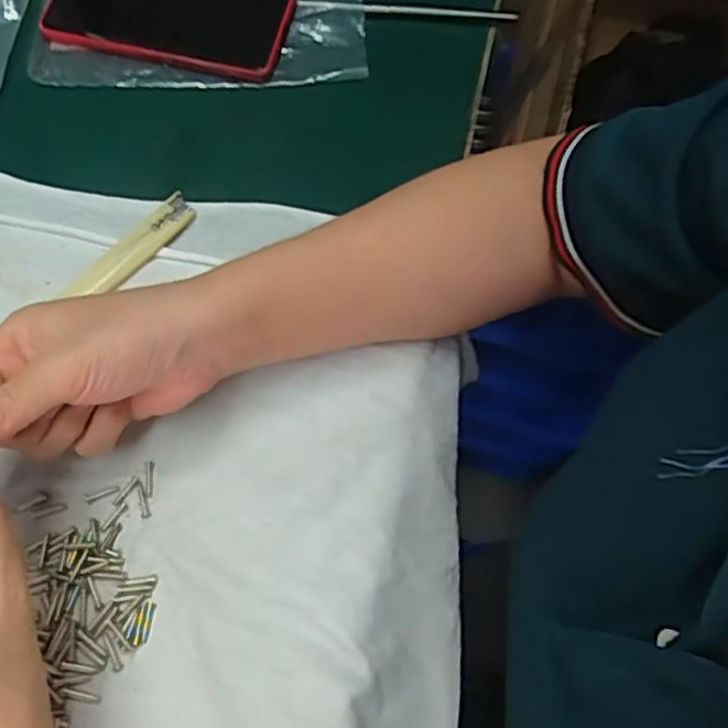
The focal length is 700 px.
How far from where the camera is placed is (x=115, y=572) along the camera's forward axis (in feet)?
1.03

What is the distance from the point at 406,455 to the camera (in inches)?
14.16

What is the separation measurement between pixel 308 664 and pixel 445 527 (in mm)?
101

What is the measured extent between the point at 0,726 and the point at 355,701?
0.15 m

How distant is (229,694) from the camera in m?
0.30

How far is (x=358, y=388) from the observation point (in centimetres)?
36.2

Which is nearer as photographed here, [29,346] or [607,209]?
[29,346]

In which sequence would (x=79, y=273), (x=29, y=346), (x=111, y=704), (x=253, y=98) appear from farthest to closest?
1. (x=253, y=98)
2. (x=79, y=273)
3. (x=111, y=704)
4. (x=29, y=346)

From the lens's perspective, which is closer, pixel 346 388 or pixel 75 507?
pixel 75 507

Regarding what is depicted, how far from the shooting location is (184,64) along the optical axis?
17.23 inches

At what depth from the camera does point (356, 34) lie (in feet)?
1.53

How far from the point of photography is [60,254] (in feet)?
1.23

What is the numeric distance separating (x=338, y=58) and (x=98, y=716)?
399 mm

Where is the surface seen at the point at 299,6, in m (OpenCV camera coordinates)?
(-0.045, -0.242, 0.463)

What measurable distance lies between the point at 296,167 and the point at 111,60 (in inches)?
5.72

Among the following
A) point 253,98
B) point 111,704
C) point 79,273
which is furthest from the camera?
point 253,98

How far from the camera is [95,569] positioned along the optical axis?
0.31 metres

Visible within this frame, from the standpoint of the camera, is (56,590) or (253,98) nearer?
(56,590)

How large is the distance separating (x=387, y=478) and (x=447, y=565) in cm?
5.8

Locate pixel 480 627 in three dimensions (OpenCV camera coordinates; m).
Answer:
(0.062, 0.151, 0.438)

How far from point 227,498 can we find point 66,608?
8.8 centimetres

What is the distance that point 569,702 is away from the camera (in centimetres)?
26.0

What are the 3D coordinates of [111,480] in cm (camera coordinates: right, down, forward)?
(-12.5, 5.8, 33.1)
